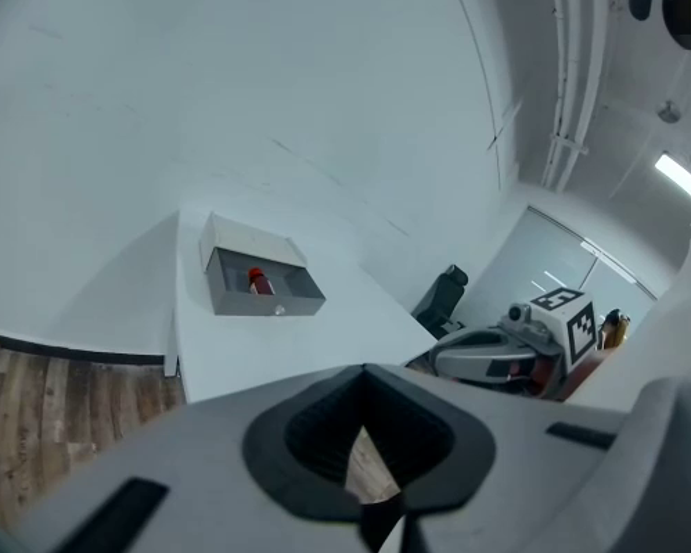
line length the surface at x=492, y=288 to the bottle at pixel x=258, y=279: 255 centimeters
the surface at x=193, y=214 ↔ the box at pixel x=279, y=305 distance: 40 centimeters
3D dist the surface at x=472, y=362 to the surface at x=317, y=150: 70 centimeters
